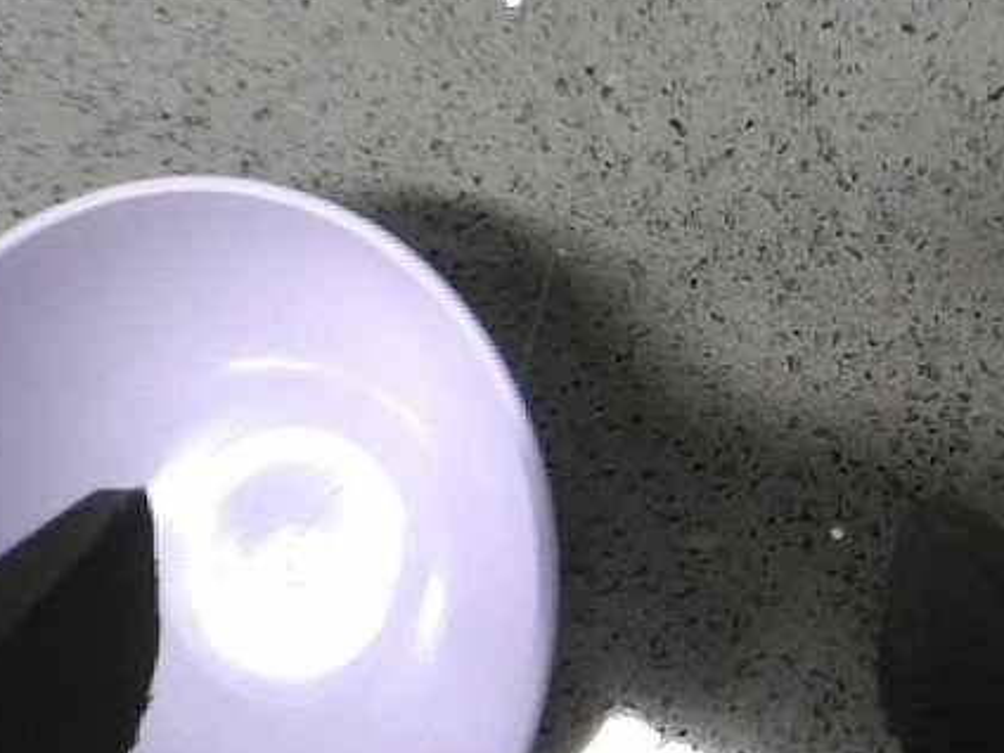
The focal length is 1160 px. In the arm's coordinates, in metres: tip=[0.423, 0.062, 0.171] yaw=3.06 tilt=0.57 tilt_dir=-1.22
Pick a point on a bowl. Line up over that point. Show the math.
Bowl: at (230, 346)
Spot straight below the gripper: (664, 523)
Error right in the image ≈ -0.084 m
Error up in the image ≈ 0.032 m
Image right, in the arm's axes = (cos(yaw), sin(yaw)) = (cos(3.06), sin(3.06)) = (-0.997, 0.082)
Image up, in the arm's axes = (-sin(yaw), cos(yaw)) = (-0.082, -0.997)
Move = error right · image right + error up · image up = -0.084 · (-0.997, 0.082) + 0.032 · (-0.082, -0.997) = (0.081, -0.039) m
Goal = tip + move = (0.423, 0.062) + (0.081, -0.039) = (0.504, 0.023) m
Distance to move = √(0.081² + (-0.039)²) = 0.090 m
Already lined up (within 0.02 m)? 0.090 ≥ 0.02, so no
